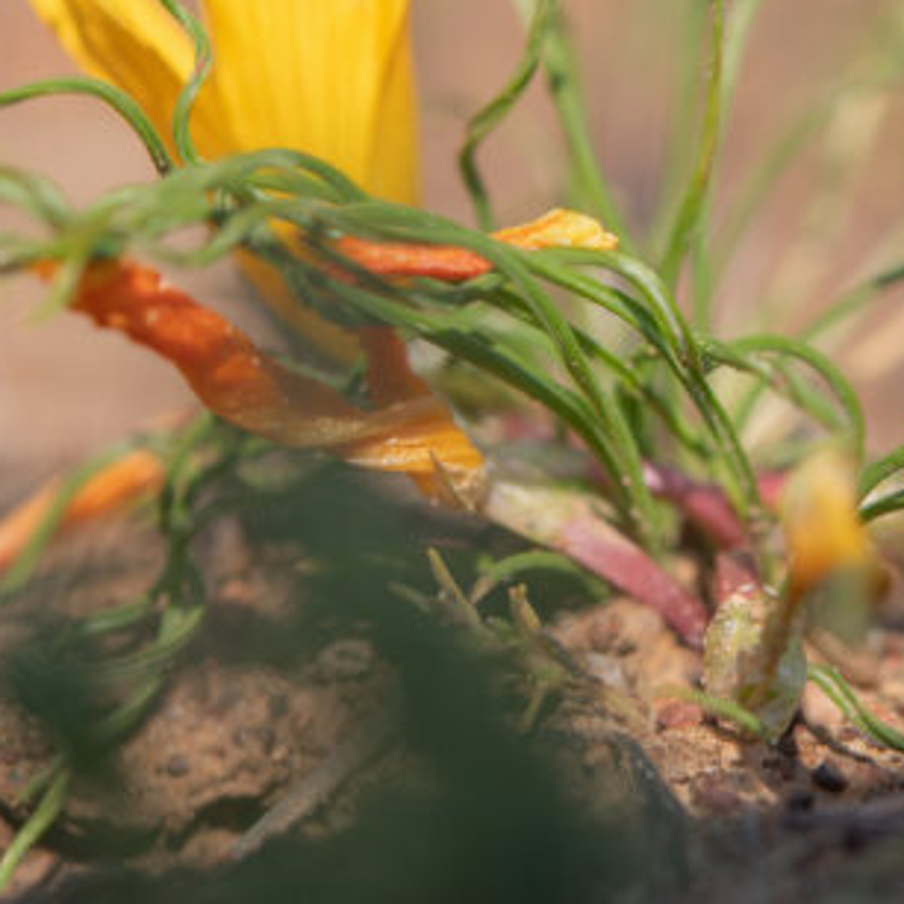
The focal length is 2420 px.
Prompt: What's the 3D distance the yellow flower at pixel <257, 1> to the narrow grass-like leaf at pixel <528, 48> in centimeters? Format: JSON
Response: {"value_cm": 1.8}

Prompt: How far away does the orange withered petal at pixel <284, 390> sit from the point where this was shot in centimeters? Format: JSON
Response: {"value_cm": 15.6}

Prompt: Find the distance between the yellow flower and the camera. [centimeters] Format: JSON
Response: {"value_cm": 16.0}

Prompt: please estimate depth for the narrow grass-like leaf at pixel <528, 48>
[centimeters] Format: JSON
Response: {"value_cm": 15.9}

